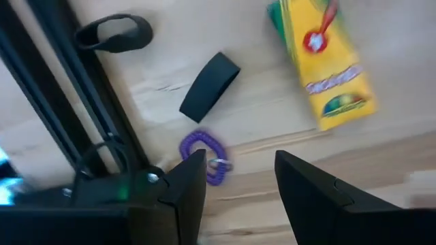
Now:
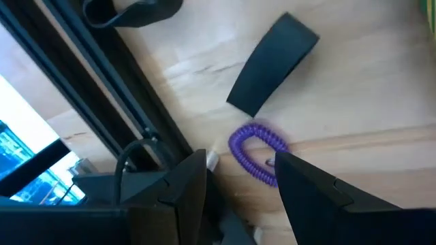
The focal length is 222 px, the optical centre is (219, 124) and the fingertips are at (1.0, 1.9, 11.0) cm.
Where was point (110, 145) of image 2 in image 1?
[68, 152]
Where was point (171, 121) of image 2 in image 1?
[131, 130]
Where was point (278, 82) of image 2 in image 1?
[216, 98]
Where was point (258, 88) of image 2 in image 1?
[202, 100]
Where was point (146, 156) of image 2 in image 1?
[101, 163]
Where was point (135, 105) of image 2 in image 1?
[103, 113]
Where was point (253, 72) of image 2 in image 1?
[198, 90]
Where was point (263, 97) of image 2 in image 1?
[206, 109]
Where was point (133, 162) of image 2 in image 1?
[89, 169]
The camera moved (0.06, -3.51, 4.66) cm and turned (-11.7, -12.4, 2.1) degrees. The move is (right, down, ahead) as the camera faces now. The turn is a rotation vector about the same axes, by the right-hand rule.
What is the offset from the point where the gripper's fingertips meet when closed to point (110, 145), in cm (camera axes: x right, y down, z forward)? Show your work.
In image 1: (68, 152)
Lens distortion: small
Without the rotation = (68, 152) rotated by (11.7, 12.4, -2.1) degrees = (131, 110)
Parallax in y = 110 − 145 = -35 px
Pixels from centre = 110 − 124 = -14 px
Depth = (focal length × move down − pixels from centre × move ahead) ÷ parallax = (222 × (-3.51) − (-14) × 4.66) ÷ (-35) = (-779.22 − (-65.24)) ÷ (-35) = -713.98 ÷ (-35) = 20.4 cm
Right of the camera = (x − centre x) × depth ÷ focal length = (110 − 219) × 20.4 ÷ 222 = -10.0 cm
Down from the camera = (y − centre y) × depth ÷ focal length = (145 − 124) × 20.4 ÷ 222 = 1.9 cm
Offset = (right, down, depth) − fingertips = (-10.0, 1.9, 20.4) − (1.0, 1.9, 11.0) = (-11.0, 0.0, 9.4) cm
Would the fingertips close on that exact spot? no
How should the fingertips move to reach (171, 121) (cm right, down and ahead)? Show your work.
In image 1: (131, 130)
Lens distortion: small
Without the rotation = (131, 130) rotated by (11.7, 12.4, -2.1) degrees = (182, 87)
Parallax in y = 87 − 121 = -34 px
Pixels from centre = 87 − 124 = -37 px
Depth = (focal length × move down − pixels from centre × move ahead) ÷ parallax = (222 × (-3.51) − (-37) × 4.66) ÷ (-34) = (-779.22 − (-172.42)) ÷ (-34) = -606.8 ÷ (-34) = 17.8 cm
Right of the camera = (x − centre x) × depth ÷ focal length = (171 − 219) × 17.8 ÷ 222 = -3.8 cm
Down from the camera = (y − centre y) × depth ÷ focal length = (121 − 124) × 17.8 ÷ 222 = -0.2 cm
Offset = (right, down, depth) − fingertips = (-3.8, -0.2, 17.8) − (1.0, 1.9, 11.0) = (-4.8, -2.1, 6.8) cm
Would the fingertips close on that exact spot? no
